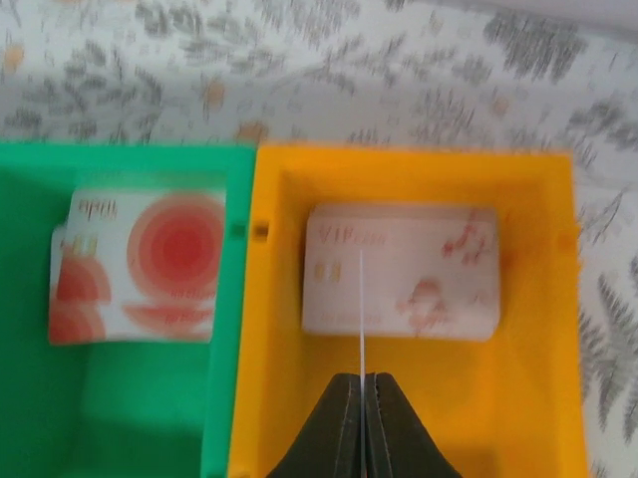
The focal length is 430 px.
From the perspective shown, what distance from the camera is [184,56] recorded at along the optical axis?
0.275m

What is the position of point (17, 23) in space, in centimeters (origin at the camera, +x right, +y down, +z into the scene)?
(-19.6, -14.1, 29.9)

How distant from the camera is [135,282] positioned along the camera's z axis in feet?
0.675

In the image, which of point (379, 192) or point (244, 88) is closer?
point (379, 192)

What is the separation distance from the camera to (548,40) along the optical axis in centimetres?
23.9

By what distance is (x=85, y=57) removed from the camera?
28.6 centimetres

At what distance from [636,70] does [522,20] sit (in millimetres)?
71

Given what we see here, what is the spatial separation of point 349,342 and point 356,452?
0.500 ft

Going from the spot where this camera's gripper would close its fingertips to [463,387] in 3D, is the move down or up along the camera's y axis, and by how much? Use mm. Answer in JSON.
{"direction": "down", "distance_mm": 41}

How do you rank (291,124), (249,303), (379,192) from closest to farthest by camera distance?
(249,303), (379,192), (291,124)

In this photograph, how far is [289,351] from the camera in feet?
0.602

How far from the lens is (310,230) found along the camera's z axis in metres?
0.201

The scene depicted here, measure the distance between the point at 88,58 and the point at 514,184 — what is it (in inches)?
10.68

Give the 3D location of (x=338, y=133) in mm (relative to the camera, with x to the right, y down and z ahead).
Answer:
(12, -61, 249)

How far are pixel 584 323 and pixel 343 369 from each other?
0.128 metres

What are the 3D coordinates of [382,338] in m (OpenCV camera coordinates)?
(0.033, 0.051, 0.219)

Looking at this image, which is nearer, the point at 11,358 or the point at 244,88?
the point at 11,358

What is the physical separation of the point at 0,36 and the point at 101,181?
0.182m

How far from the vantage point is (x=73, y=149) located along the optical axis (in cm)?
18.4

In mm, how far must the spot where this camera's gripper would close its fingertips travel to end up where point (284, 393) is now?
89

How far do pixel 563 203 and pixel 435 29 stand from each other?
154 millimetres

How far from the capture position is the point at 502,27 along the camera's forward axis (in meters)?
0.245

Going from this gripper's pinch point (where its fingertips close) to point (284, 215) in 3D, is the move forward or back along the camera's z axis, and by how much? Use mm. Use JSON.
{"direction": "forward", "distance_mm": 76}

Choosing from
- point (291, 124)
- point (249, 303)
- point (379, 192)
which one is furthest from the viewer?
point (291, 124)

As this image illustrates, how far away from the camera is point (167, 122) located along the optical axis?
0.268m

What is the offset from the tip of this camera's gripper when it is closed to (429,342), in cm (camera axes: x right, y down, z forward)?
(4.6, 1.9, 12.2)

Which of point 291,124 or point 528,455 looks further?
point 291,124
